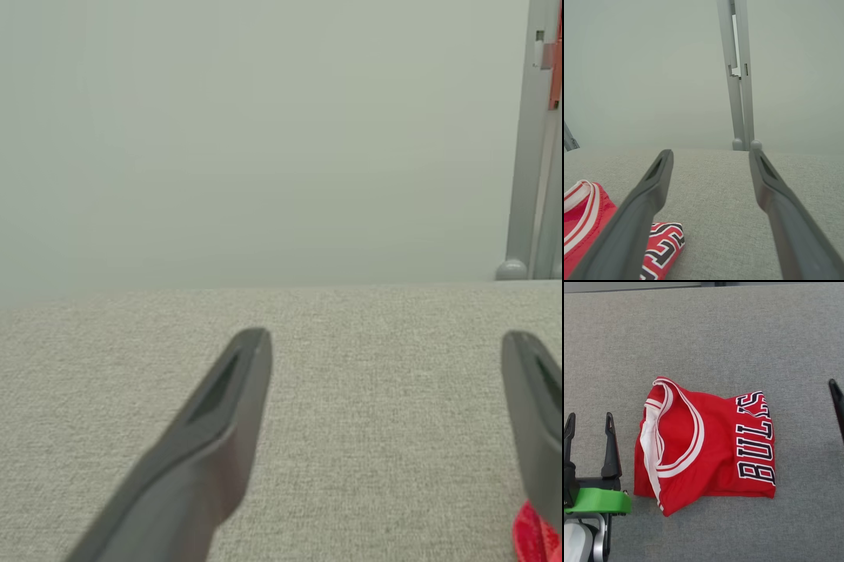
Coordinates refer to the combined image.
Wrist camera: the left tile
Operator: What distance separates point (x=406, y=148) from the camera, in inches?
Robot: 25.3 in.
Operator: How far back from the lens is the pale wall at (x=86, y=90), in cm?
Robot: 66.7 cm.
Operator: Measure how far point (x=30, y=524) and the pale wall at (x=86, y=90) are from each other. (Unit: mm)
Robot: 533 mm.
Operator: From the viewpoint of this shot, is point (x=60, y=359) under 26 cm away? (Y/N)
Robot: N.
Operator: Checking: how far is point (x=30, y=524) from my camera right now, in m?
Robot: 0.245 m.
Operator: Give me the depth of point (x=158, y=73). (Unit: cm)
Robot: 64.8 cm.
